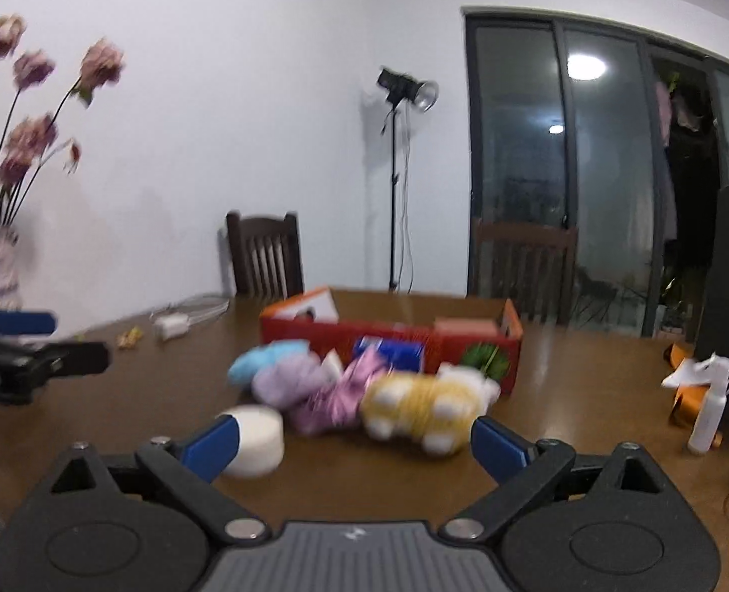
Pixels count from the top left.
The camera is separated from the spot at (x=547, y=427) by 1.1 ft.
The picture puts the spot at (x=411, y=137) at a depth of 6.5 ft.
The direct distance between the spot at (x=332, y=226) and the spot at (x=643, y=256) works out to 5.9 ft.
